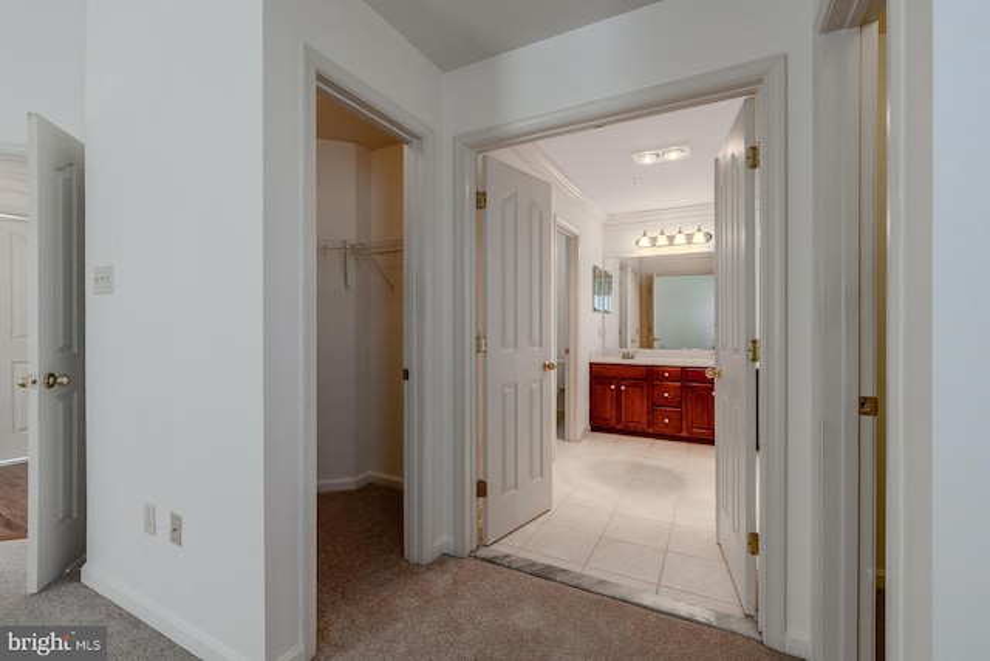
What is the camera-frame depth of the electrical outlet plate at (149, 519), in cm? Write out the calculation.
Edge pixels: (149, 503), (150, 535)
Actual span parallel to the image plane ≈ 12.2 cm
Apparent span = √((150 − 149)² + (535 − 503)²) = 32 px
Focal length ≈ 450 px
Depth = focal length × actual span / apparent span = 450 × 12.2 / 32 = 171.6 cm
